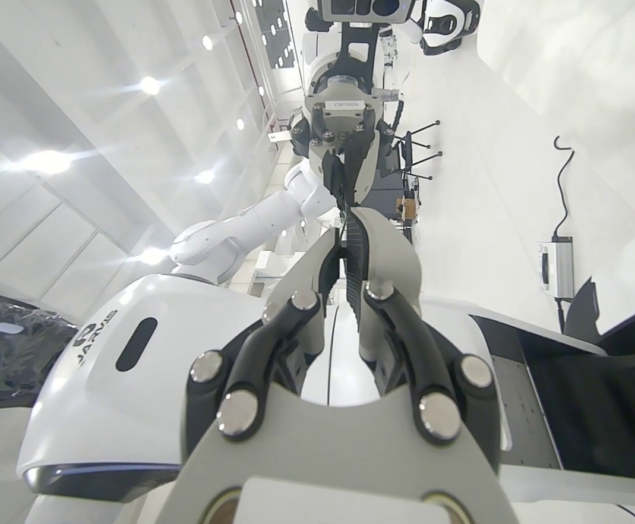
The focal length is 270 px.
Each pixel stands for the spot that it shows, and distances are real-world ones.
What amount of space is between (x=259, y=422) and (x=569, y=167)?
1569 mm

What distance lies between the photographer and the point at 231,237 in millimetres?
589

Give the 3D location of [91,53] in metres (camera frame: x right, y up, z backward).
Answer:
(-3.246, 3.033, -3.748)

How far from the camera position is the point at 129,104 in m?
4.267

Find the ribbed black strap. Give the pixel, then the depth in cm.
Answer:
(355, 255), 11.1 cm

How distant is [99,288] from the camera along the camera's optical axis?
4.713m

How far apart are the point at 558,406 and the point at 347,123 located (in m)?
0.646

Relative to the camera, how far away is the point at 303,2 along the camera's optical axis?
5084mm

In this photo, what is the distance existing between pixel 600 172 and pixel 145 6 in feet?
21.348

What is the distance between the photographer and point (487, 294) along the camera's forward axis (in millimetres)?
1949

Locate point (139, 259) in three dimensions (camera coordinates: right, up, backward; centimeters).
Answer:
(-317.9, 11.1, -512.6)

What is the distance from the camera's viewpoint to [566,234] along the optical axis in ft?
3.605

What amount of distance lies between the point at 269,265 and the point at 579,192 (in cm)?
535.0

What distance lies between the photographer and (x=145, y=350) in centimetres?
39.9

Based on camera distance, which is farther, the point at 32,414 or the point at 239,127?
the point at 239,127

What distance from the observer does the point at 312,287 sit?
0.097 m

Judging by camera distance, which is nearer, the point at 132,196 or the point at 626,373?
the point at 626,373
